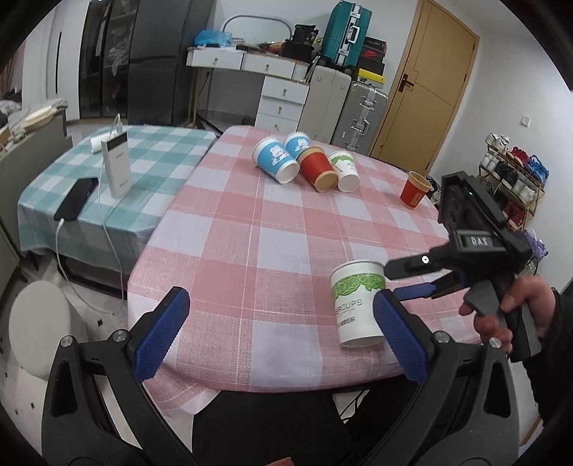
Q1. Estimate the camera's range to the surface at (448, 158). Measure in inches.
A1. about 82.9in

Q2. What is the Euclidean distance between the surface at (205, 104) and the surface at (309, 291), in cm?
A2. about 228.4cm

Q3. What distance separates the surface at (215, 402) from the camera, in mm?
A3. about 182mm

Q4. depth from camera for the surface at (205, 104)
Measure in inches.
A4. about 76.2in

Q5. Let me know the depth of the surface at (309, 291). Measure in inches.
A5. about 10.7in

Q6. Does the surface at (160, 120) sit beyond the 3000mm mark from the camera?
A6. no

